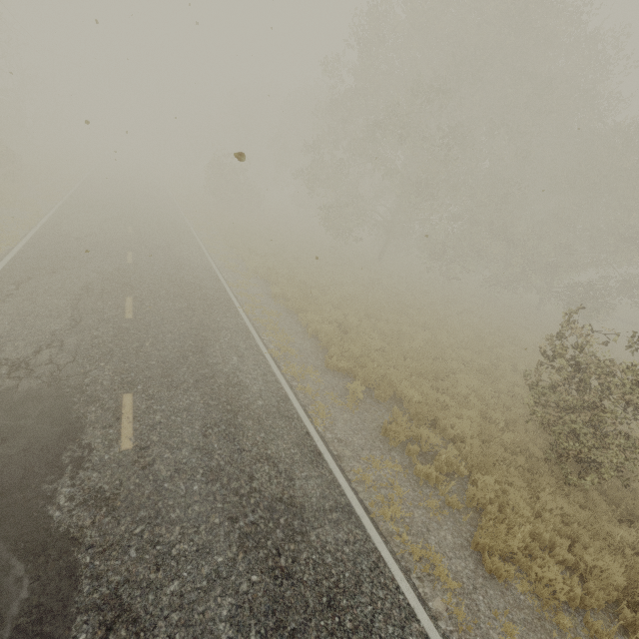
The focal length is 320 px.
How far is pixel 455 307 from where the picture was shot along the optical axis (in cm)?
2027

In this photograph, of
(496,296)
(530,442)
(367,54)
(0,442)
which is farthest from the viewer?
(496,296)

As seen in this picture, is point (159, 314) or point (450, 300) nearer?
point (159, 314)

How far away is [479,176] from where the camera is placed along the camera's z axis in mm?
24531

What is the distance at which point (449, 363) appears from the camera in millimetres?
12406

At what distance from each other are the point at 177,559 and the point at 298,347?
712 centimetres

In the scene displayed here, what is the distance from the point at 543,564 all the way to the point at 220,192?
1308 inches

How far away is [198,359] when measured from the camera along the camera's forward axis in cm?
843

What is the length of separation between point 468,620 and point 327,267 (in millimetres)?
18358

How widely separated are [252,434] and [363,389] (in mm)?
3478

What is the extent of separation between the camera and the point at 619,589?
578 cm

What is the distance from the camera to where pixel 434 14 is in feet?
57.5

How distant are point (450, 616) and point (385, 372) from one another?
6.45 meters

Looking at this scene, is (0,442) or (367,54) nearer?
(0,442)

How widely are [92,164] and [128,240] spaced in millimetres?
33657

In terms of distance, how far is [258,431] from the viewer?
6.75 m

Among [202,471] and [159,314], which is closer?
[202,471]

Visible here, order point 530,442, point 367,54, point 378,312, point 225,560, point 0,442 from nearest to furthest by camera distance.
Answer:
1. point 225,560
2. point 0,442
3. point 530,442
4. point 378,312
5. point 367,54

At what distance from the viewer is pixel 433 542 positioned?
5.75 meters

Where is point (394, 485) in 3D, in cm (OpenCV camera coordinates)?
(154, 339, 651)

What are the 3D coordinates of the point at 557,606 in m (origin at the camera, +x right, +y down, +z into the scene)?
(3.91, 4.72, 5.25)

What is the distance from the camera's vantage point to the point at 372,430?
8062 millimetres
